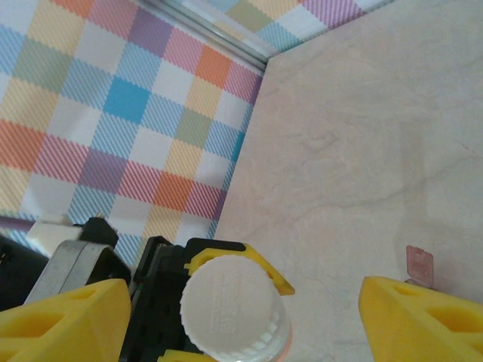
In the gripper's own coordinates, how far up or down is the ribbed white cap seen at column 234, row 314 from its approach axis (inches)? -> down: 1.0 in
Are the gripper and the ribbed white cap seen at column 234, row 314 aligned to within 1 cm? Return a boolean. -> false
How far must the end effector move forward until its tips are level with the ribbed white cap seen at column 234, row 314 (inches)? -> about 0.5 in
